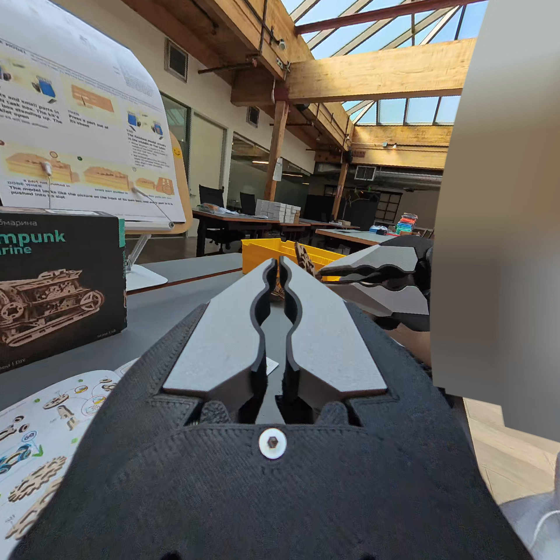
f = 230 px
What is the depth value of the yellow bin seen at (263, 251)? Round it. Say it as you would aloud.
Sixty-six centimetres
Estimate the distance between the camera and the open instruction booklet seen at (45, 424). Round it. Say it as you would aloud.
Twenty centimetres
What's the length of the vector from the open instruction booklet seen at (45, 424) to the gear seen at (303, 257)? Round it. Say it as you would aloud.
Twenty-six centimetres
Compared with the gear seen at (303, 257), is the dark model box seen at (60, 288) closer to the camera? Return a boolean.
False
What's the range from the camera to the stand seen at (183, 194)? Round it. Say it as you would aloud.
Fifty-six centimetres
How far away does the surface at (52, 88) sit from the point where this was shot? Round it. Say it as you would aloud.
Thirty-seven centimetres
Please tell me the depth of the surface at (187, 215) as seen from the camera. Round it. Say it as you would aloud.
Fifty-six centimetres
